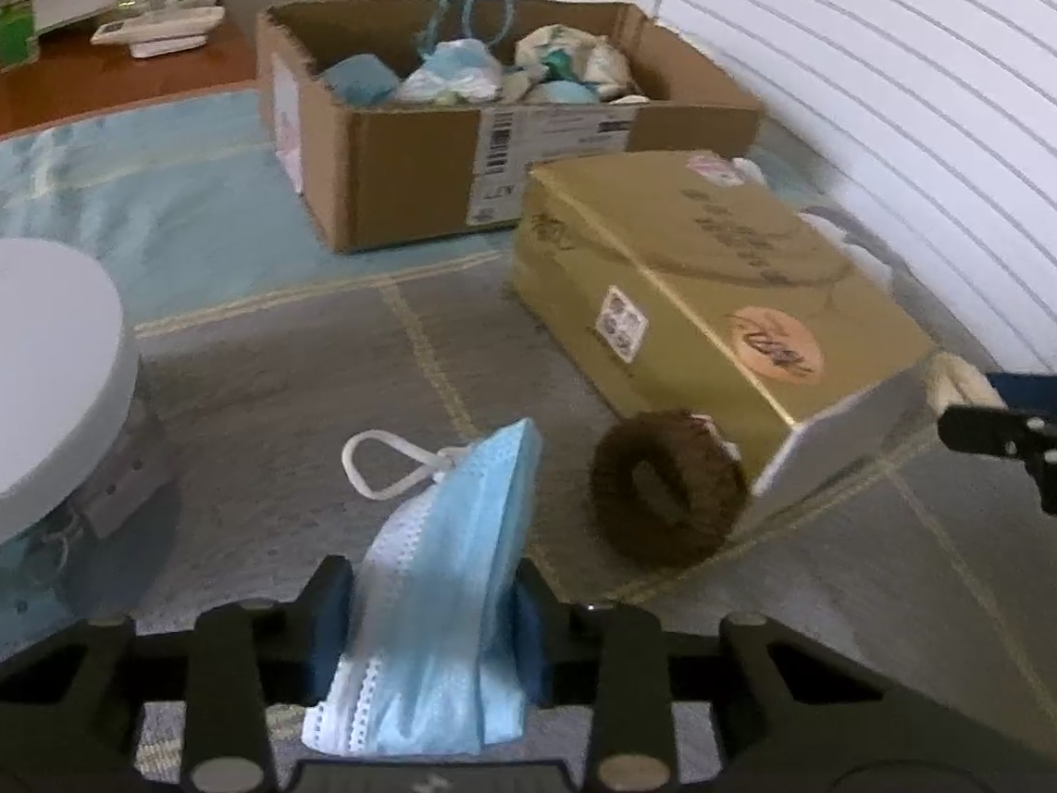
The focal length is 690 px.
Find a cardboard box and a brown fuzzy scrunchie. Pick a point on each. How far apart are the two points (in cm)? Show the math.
Cardboard box: pixel (687, 291), depth ≈ 18.7 cm
Brown fuzzy scrunchie: pixel (677, 445), depth ≈ 18.1 cm
Difference in the image plane ≈ 4.4 cm
Depth difference = 18.7 - 18.1 = 0.6 cm
Total distance = √(difference in the image plane² + depth difference²) = √(4.4² + 0.6²) = 4.4 cm
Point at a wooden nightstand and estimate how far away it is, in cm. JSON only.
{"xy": [80, 78], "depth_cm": 53.8}
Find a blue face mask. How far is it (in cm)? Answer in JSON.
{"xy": [425, 679], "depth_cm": 12.1}
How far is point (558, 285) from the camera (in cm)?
23.8
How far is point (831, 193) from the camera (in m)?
0.392
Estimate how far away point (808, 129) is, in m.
0.393
